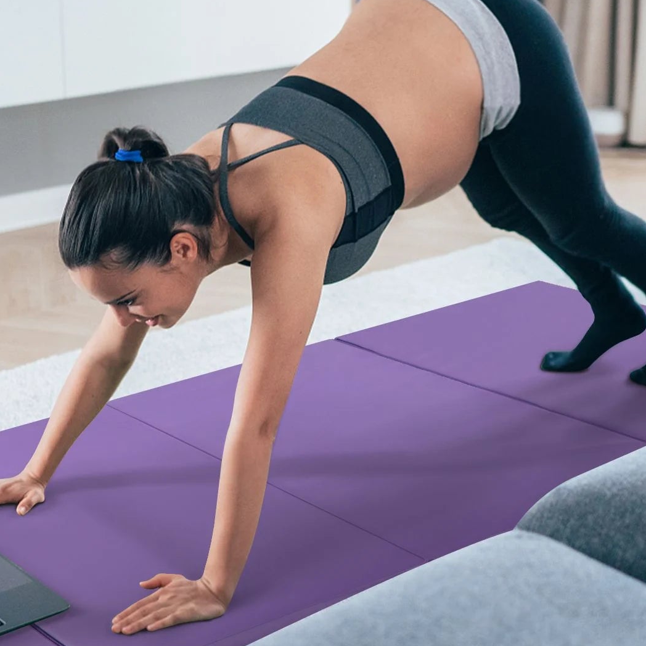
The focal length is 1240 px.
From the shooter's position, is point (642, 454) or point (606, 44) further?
point (606, 44)

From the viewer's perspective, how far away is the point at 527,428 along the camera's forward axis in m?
2.02

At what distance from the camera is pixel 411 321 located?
247cm

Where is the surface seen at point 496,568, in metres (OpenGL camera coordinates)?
(0.15, -0.21, -1.10)

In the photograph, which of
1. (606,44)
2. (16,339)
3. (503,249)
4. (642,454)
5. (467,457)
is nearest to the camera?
(642,454)

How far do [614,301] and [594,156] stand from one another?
0.36 m

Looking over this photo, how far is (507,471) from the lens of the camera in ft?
6.12

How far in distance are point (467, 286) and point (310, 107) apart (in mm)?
1690

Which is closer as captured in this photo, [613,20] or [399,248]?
[399,248]

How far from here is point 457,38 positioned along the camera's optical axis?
182 cm

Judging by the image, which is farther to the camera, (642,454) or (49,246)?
(49,246)

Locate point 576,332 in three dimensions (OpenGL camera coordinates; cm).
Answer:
(49, -2, -241)

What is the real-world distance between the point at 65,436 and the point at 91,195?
0.45 m

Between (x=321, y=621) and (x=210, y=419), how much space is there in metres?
1.01

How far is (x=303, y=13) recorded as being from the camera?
13.2 ft

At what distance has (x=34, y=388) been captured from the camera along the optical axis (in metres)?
2.61

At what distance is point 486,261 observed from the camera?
348 centimetres

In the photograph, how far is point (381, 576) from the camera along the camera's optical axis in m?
1.58

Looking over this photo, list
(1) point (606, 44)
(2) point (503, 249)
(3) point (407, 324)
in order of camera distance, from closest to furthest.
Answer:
(3) point (407, 324) < (2) point (503, 249) < (1) point (606, 44)

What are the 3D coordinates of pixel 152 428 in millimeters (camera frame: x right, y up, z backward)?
(-277, -170, -2007)

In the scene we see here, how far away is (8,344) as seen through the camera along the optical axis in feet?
9.51

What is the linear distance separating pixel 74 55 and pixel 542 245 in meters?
1.85

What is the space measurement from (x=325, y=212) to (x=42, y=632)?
1.98ft
